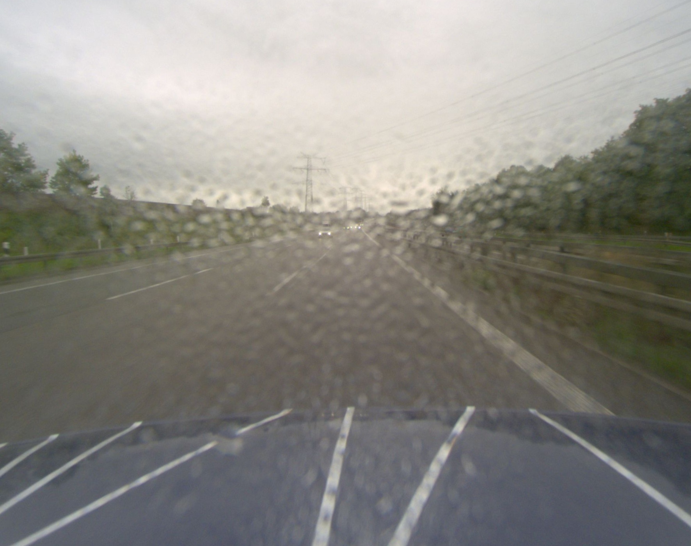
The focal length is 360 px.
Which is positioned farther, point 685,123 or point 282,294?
point 685,123

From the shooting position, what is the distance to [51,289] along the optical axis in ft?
36.1

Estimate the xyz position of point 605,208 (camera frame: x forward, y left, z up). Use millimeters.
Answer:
(48551, -36649, 9113)

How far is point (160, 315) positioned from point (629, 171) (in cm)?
5563

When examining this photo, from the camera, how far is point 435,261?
15392 millimetres

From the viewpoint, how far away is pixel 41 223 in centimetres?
3204

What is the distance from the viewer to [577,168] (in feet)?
176

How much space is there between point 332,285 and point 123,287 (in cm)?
640

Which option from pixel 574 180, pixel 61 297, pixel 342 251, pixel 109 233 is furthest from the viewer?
pixel 574 180

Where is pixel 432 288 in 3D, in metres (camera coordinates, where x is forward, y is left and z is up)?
(9.26, -2.26, -0.35)

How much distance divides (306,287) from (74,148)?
175 ft

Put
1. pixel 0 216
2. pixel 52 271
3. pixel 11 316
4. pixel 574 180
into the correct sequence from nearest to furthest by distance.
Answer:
pixel 11 316 < pixel 52 271 < pixel 0 216 < pixel 574 180

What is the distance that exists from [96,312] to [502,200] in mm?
82437

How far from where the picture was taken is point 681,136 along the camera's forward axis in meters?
41.2

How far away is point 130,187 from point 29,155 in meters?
12.8

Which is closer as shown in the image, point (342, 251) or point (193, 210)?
point (342, 251)

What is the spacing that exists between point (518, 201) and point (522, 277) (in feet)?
250

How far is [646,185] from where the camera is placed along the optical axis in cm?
4332

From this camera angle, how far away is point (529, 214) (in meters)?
66.6

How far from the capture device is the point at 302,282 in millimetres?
10754

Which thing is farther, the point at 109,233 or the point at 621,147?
the point at 621,147

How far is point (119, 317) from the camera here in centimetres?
733

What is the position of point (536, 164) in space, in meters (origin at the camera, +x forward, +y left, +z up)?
(74.37, -41.76, 23.68)
